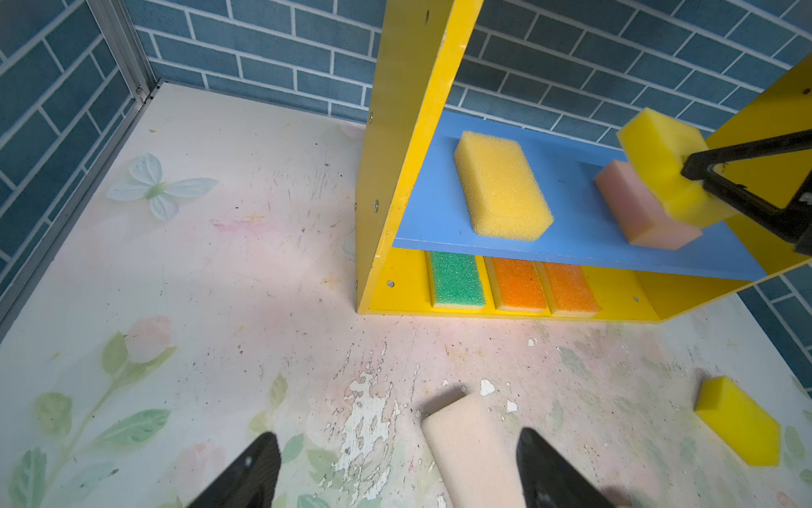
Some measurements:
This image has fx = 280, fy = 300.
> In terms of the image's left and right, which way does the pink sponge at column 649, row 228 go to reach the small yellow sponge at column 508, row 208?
left
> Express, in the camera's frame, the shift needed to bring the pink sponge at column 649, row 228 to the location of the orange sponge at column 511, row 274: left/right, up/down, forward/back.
left: 9.9 cm, down: 4.4 cm and forward: 11.2 cm
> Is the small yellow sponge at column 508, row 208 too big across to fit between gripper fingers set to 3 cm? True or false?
true
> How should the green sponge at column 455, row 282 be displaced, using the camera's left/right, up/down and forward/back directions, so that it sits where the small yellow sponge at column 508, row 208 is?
right: 2.2 cm, up: 6.4 cm and back: 12.2 cm
